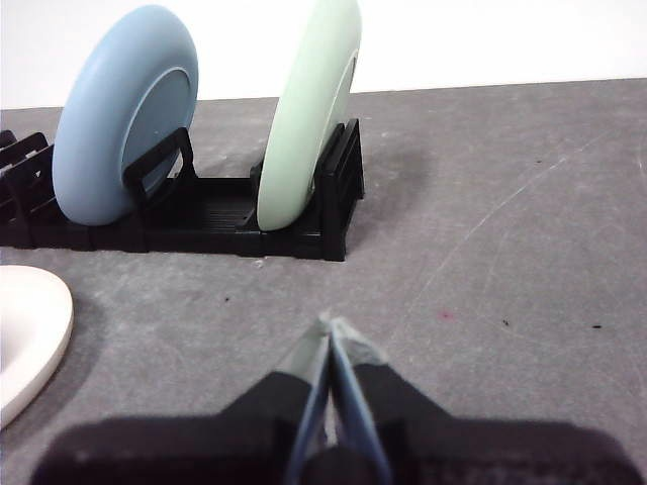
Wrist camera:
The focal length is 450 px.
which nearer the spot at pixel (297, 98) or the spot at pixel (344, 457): The spot at pixel (344, 457)
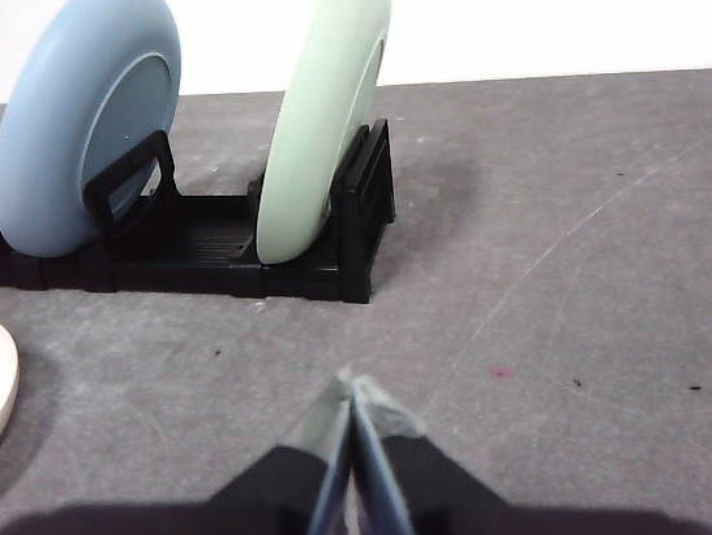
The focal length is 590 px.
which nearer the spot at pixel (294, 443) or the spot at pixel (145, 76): The spot at pixel (294, 443)
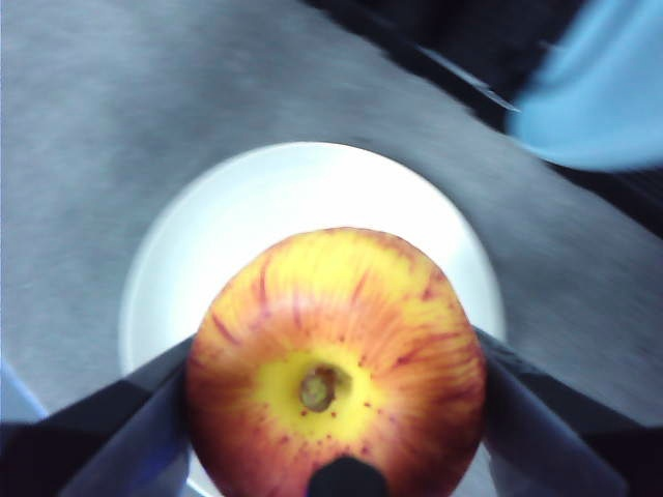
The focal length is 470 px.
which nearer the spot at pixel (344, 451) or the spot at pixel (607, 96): The spot at pixel (344, 451)
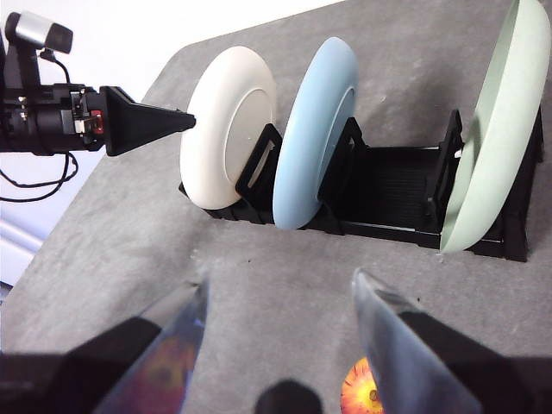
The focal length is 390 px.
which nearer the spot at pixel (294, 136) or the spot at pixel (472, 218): The spot at pixel (472, 218)
